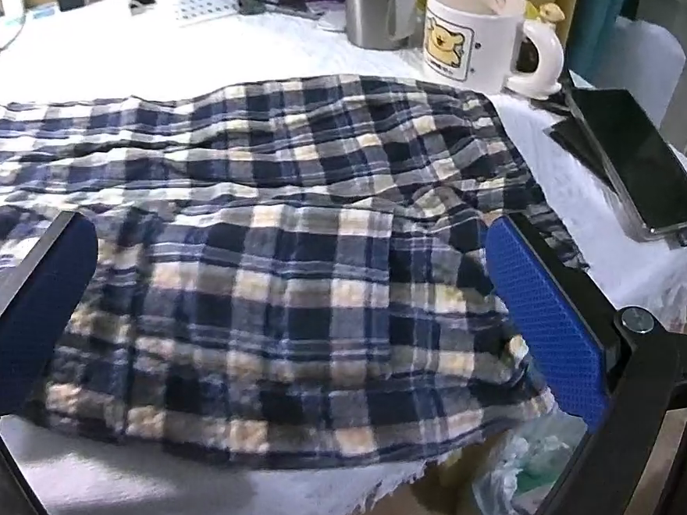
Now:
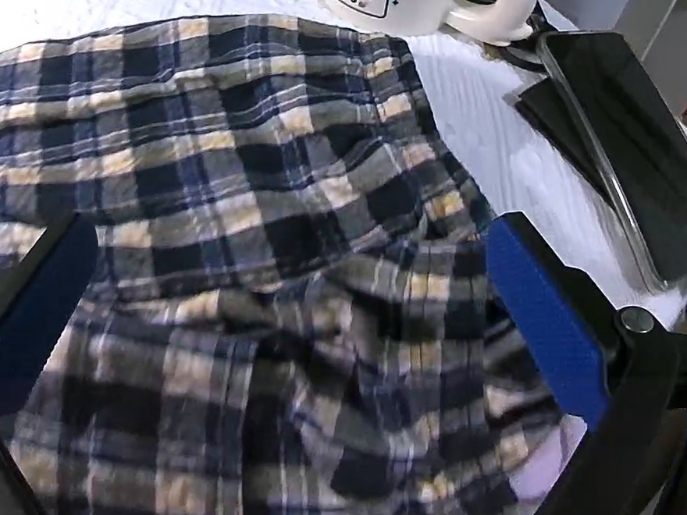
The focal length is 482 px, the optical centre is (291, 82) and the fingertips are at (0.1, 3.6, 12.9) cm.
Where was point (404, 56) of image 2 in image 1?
[485, 100]
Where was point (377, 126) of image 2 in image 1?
[473, 129]
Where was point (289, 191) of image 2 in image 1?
[414, 170]
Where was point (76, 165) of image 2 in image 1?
[277, 154]
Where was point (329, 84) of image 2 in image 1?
[442, 109]
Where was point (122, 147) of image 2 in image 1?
[308, 144]
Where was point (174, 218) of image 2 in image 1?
[345, 183]
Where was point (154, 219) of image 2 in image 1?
[333, 184]
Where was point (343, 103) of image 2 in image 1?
[453, 116]
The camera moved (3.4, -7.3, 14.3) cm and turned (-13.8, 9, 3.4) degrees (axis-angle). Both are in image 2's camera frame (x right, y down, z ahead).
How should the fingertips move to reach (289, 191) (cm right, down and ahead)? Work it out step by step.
Match in image 1: (414, 170)
Lens distortion: small
Corrected for the turn = (414, 170) rotated by (13.8, -9, -3.4) degrees = (336, 47)
Disparity in y = 47 - 191 = -144 px
Pixels from centre = 47 - 82 = -35 px
Depth = (focal length × move down - pixels from centre × move ahead) / disparity = (482 × (-7.3) - (-35) × 14.3) / (-144) = (-3518.6 - (-500.5)) / (-144) = -3018.1 / (-144) = 21.0 cm
Right of the camera = (x - centre x) × depth / focal length = (289 - 291) × 21.0 / 482 = -0.1 cm
Down from the camera = (y - centre y) × depth / focal length = (191 - 82) × 21.0 / 482 = 4.7 cm
From the fingertips = (right, down, depth) - fingertips = (-0.1, 4.7, 21.0) - (0.1, 3.6, 12.9) = (-0.2, 1.1, 8.1) cm
Is that point where the fingertips would close? no
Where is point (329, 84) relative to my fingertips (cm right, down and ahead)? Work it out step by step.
Match in image 1: (442, 109)
Lens distortion: small
Corrected for the turn = (442, 109) rotated by (13.8, -9, -3.4) degrees = (362, -14)
Disparity in y = -14 - 84 = -98 px
Pixels from centre = -14 - 82 = -96 px
Depth = (focal length × move down - pixels from centre × move ahead) / disparity = (482 × (-7.3) - (-96) × 14.3) / (-98) = (-3518.6 - (-1372.8)) / (-98) = -2145.8 / (-98) = 21.9 cm
Right of the camera = (x - centre x) × depth / focal length = (329 - 291) × 21.9 / 482 = 1.7 cm
Down from the camera = (y - centre y) × depth / focal length = (84 - 82) × 21.9 / 482 = 0.1 cm
From the fingertips = (right, down, depth) - fingertips = (1.7, 0.1, 21.9) - (0.1, 3.6, 12.9) = (1.6, -3.5, 9.0) cm
Is that point where the fingertips would close? no
